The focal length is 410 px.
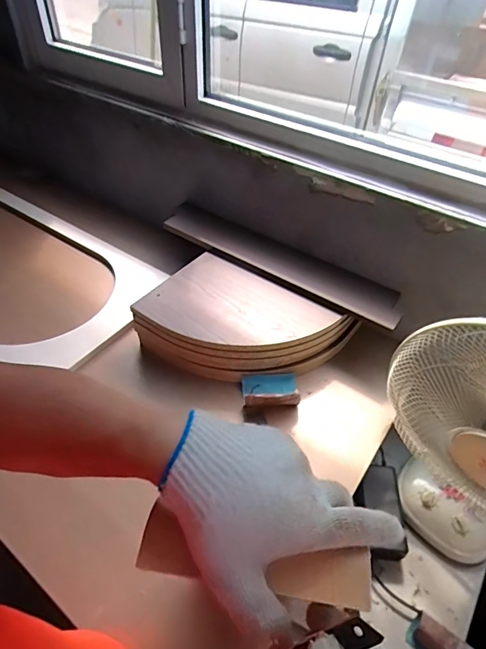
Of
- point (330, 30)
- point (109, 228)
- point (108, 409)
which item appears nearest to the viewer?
point (108, 409)

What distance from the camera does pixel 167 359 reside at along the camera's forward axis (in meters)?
0.884

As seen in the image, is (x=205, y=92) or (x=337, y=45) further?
(x=337, y=45)

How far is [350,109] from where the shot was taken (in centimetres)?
227.8

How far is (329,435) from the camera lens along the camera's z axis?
788mm

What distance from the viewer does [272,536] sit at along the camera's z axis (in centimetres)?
25.4

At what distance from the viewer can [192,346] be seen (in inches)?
32.02

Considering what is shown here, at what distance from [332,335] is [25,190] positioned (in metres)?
1.366

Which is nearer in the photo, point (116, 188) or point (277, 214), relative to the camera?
point (277, 214)

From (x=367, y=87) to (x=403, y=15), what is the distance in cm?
35.0

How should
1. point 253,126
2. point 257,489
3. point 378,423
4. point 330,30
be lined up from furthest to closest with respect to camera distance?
1. point 330,30
2. point 253,126
3. point 378,423
4. point 257,489

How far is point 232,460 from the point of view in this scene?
264 millimetres

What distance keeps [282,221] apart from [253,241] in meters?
0.111

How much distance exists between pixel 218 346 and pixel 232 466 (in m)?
0.550

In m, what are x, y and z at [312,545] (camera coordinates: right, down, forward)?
(0.045, 0.145, 0.269)

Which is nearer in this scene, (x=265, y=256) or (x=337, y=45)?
(x=265, y=256)

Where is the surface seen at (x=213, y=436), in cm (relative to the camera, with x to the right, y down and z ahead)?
(-2.0, 7.4, 27.3)

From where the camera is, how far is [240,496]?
0.255 metres

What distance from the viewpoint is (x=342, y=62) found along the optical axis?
2.196 m

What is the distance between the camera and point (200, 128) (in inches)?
38.09

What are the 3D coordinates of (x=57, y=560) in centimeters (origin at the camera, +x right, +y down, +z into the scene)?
(-29.1, 37.0, 64.1)

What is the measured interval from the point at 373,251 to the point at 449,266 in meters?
0.163

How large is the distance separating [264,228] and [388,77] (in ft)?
5.066
